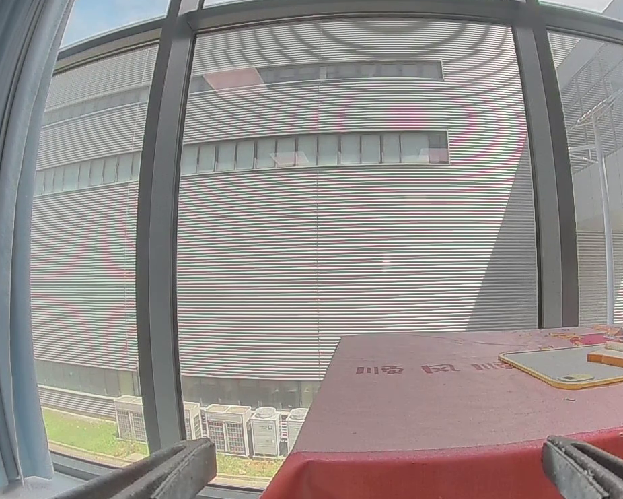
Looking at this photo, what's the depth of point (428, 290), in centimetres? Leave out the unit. 120.2
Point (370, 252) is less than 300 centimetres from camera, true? yes
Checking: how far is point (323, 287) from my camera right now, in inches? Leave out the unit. 49.9
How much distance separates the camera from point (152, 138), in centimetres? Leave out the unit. 125.7
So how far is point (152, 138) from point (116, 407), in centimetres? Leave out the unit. 110.9
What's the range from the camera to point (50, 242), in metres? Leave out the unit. 1.461
